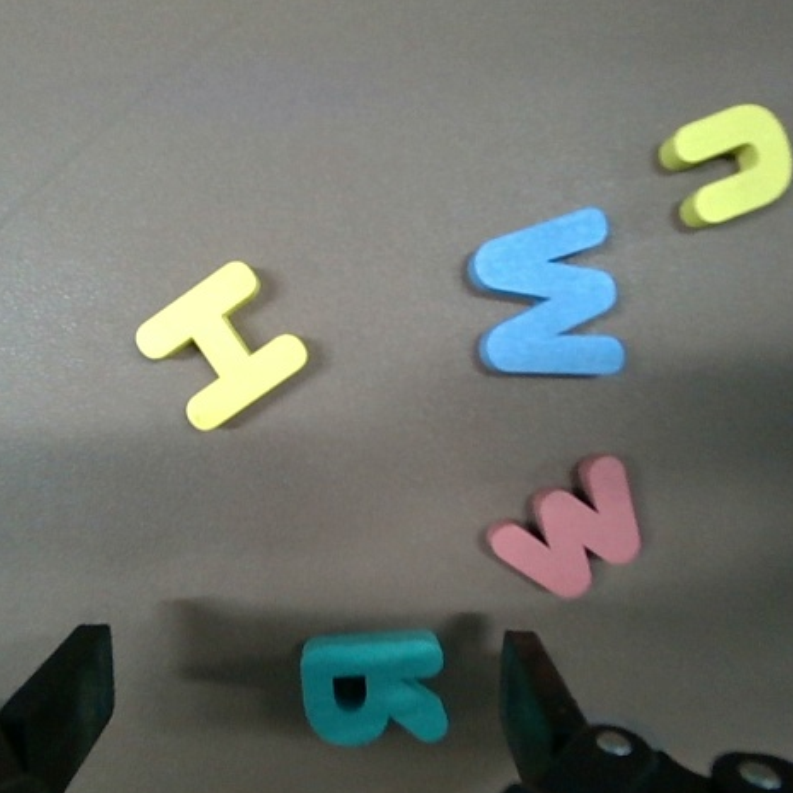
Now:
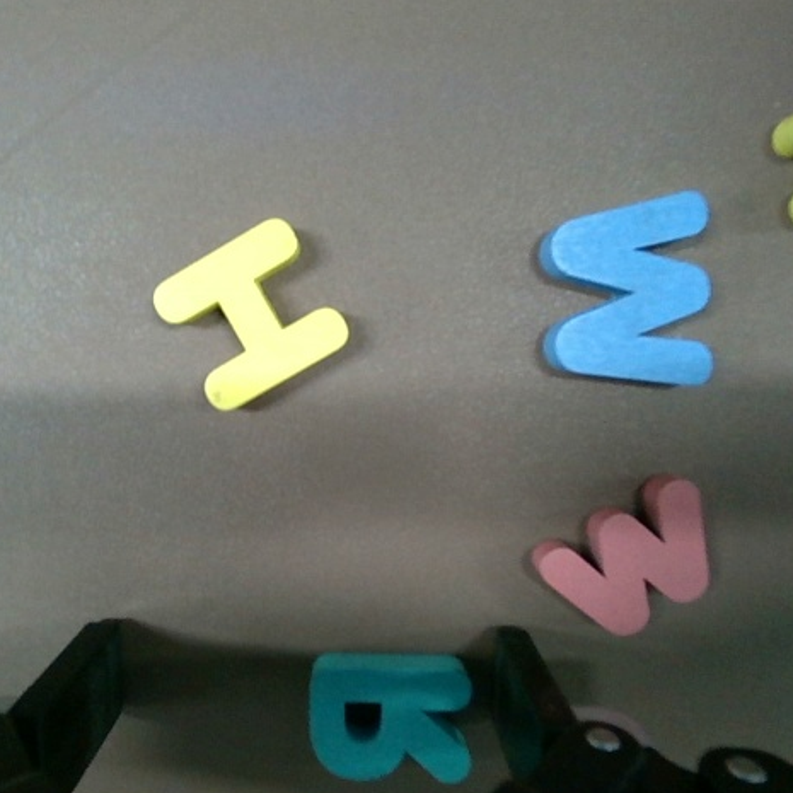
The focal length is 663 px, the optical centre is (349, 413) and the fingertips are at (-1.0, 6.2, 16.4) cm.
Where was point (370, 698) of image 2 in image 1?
[355, 672]
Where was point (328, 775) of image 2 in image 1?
[322, 740]
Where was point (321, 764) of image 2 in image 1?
[315, 732]
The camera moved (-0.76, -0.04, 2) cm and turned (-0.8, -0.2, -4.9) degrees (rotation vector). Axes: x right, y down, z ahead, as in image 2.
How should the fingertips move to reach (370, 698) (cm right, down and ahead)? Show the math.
Same point in image 1: (355, 672)
Lens distortion: small
Corrected for the turn = (355, 672) rotated by (0.8, 0.2, 4.9) degrees = (336, 661)
Parallax in y = 661 - 698 = -37 px
Pixels from centre = 661 - 413 = 248 px
Depth = (focal length × move down - pixels from centre × move ahead) / parallax = (663 × (-0.04) - 248 × 2) / (-37) = (-26.52 - 496) / (-37) = -522.52 / (-37) = 14.1 cm
Right of the camera = (x - centre x) × depth / focal length = (370 - 349) × 14.1 / 663 = 0.4 cm
Down from the camera = (y - centre y) × depth / focal length = (698 - 413) × 14.1 / 663 = 6.1 cm
From the fingertips = (right, down, depth) - fingertips = (0.4, 6.1, 14.1) - (-1.0, 6.2, 16.4) = (1.4, -0.1, -2.3) cm
If I closed now, would that point be between the fingertips? yes
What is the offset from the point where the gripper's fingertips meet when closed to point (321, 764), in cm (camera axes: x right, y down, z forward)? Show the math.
Same point in image 1: (315, 732)
Lens distortion: small
Corrected for the turn = (315, 732) rotated by (0.8, 0.2, 4.9) degrees = (291, 717)
Parallax in y = 717 - 764 = -47 px
Pixels from centre = 717 - 413 = 304 px
Depth = (focal length × move down - pixels from centre × move ahead) / parallax = (663 × (-0.04) - 304 × 2) / (-47) = (-26.52 - 608) / (-47) = -634.52 / (-47) = 13.5 cm
Right of the camera = (x - centre x) × depth / focal length = (321 - 349) × 13.5 / 663 = -0.6 cm
Down from the camera = (y - centre y) × depth / focal length = (764 - 413) × 13.5 / 663 = 7.1 cm
From the fingertips = (right, down, depth) - fingertips = (-0.6, 7.1, 13.5) - (-1.0, 6.2, 16.4) = (0.4, 0.9, -2.9) cm
If I closed now, would that point be between the fingertips? maybe
